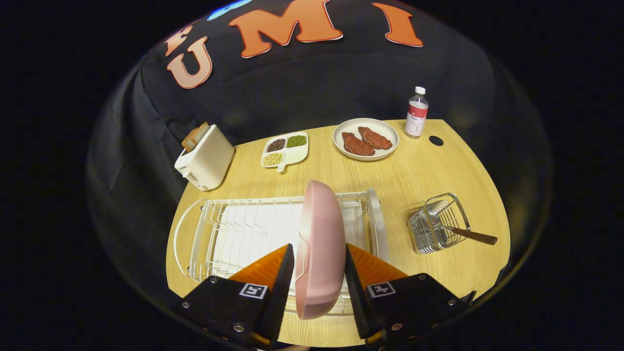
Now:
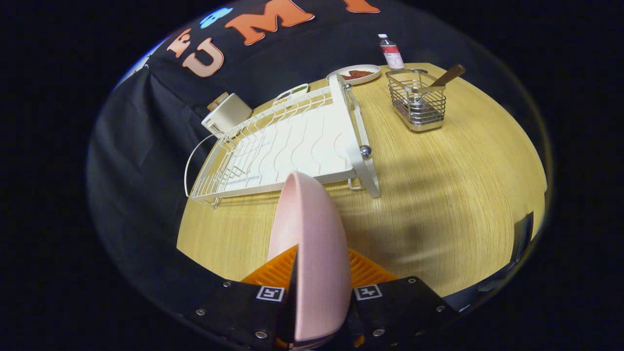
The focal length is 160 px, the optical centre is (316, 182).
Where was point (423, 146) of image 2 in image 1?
[420, 268]
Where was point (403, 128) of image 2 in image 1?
[410, 248]
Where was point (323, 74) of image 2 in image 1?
[327, 122]
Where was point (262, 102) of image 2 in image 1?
[246, 139]
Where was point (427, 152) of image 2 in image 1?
[421, 273]
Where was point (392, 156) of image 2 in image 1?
hidden
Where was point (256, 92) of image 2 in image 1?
[242, 123]
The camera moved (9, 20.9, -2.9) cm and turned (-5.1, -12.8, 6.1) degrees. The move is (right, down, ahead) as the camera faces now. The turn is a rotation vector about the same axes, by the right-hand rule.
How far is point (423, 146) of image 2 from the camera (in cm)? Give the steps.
Same point in image 1: (420, 268)
Lens distortion: too large to triangulate
Depth ≈ 20.4 cm
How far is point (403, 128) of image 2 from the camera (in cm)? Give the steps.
Same point in image 1: (410, 248)
Lens distortion: too large to triangulate
Depth ≈ 23.6 cm
